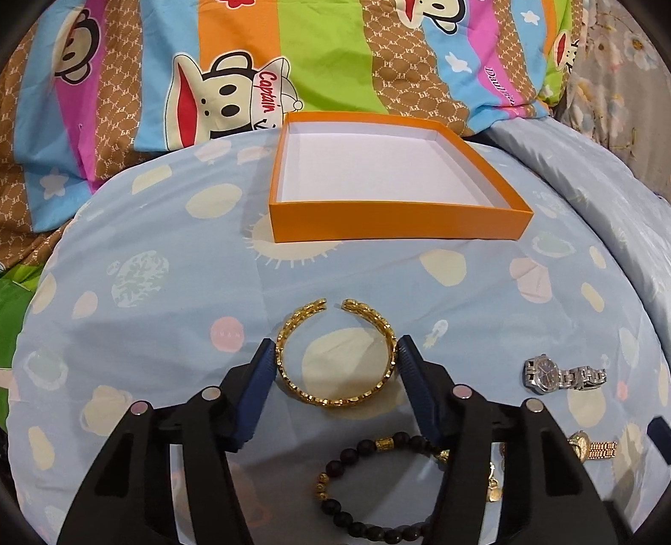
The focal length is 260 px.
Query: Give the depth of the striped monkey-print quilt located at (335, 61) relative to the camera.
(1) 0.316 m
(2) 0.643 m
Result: (1)
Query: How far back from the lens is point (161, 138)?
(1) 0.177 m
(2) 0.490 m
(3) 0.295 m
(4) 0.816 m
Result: (3)
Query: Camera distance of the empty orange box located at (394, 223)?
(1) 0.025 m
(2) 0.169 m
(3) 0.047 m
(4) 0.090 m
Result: (2)
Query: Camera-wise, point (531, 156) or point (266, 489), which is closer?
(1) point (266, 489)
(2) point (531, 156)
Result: (1)
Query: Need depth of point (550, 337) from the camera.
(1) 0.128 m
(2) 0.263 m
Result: (1)
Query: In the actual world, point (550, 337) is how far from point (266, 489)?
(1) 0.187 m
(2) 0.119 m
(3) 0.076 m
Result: (1)
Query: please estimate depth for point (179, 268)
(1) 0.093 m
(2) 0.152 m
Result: (2)
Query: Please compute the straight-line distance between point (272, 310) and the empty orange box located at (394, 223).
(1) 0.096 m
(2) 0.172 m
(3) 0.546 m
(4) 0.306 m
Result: (1)
